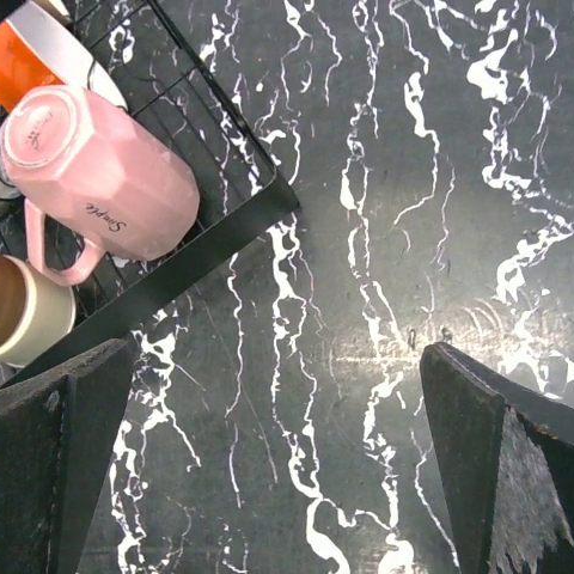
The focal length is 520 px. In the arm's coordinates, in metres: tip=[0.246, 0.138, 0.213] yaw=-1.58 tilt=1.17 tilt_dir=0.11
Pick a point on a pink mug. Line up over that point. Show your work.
Pink mug: pixel (101, 178)
Where the gripper would land: (372, 402)
Offset right in the image ≈ -0.127 m
Offset up in the image ≈ 0.116 m
Image right, in the arm's axes = (cos(yaw), sin(yaw)) = (cos(-1.58), sin(-1.58)) = (-0.009, -1.000)
Image up, in the arm's axes = (-sin(yaw), cos(yaw)) = (1.000, -0.009)
Move = offset right · image right + offset up · image up = -0.127 · (-0.009, -1.000) + 0.116 · (1.000, -0.009) = (0.117, 0.126) m
New position = tip + move = (0.246, 0.138) + (0.117, 0.126) = (0.363, 0.264) m
Distance to move = √(0.117² + 0.126²) = 0.172 m
Already lined up (within 0.02 m)? 0.172 ≥ 0.02, so no
